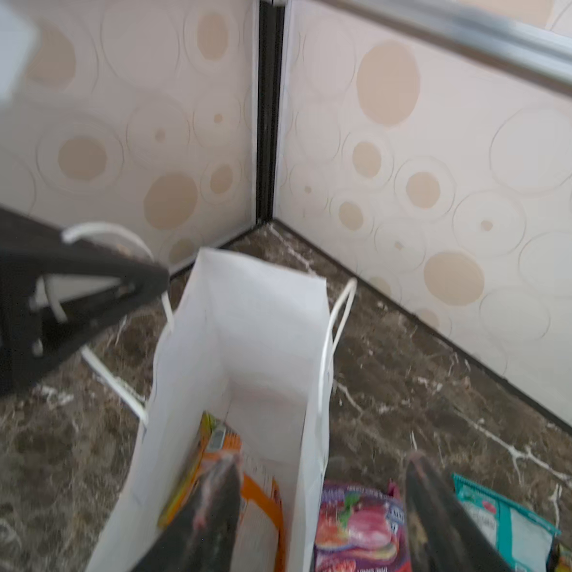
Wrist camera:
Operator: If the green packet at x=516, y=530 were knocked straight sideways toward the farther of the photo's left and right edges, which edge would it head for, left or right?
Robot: Left
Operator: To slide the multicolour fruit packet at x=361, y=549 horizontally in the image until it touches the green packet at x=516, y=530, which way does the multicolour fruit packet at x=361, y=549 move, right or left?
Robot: Right
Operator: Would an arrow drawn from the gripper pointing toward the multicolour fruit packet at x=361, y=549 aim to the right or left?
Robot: Right
